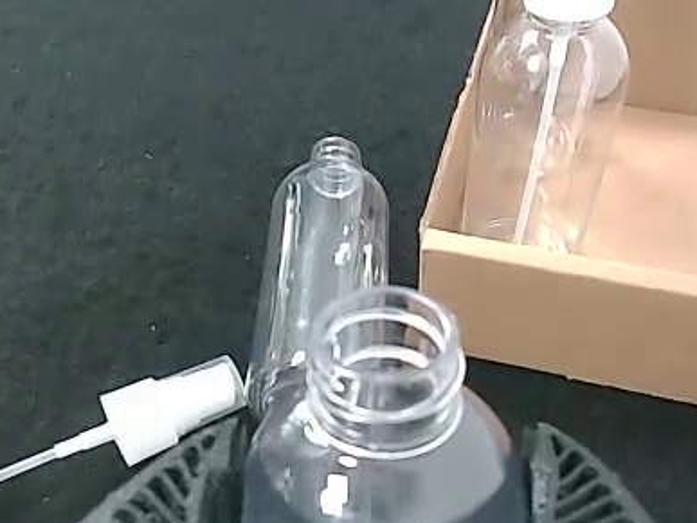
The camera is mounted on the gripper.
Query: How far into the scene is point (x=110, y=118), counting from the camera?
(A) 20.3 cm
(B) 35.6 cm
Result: (B)
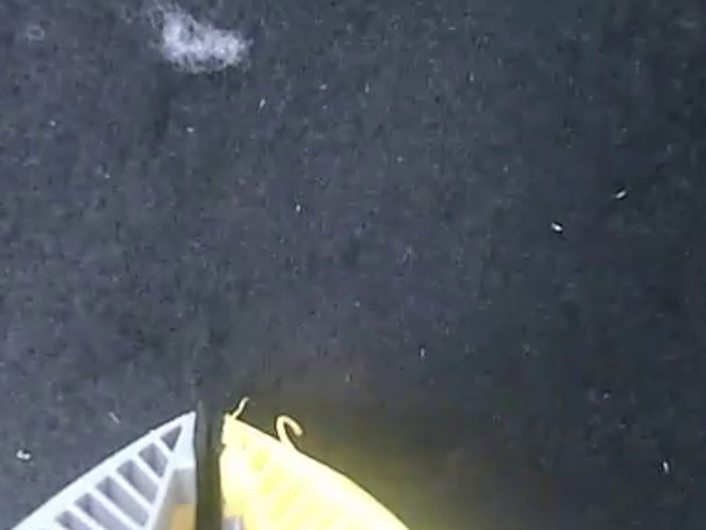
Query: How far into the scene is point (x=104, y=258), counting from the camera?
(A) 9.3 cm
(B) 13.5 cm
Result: (B)
